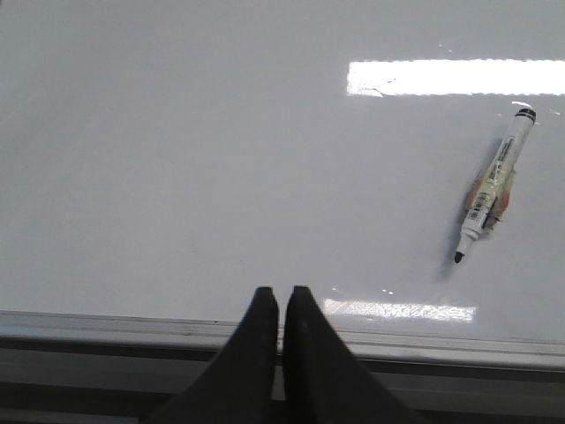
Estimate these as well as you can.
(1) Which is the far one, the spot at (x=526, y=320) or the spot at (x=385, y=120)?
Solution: The spot at (x=385, y=120)
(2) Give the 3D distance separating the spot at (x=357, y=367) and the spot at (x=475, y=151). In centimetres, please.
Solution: 33.1 centimeters
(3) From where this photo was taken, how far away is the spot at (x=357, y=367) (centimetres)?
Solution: 7.6 centimeters
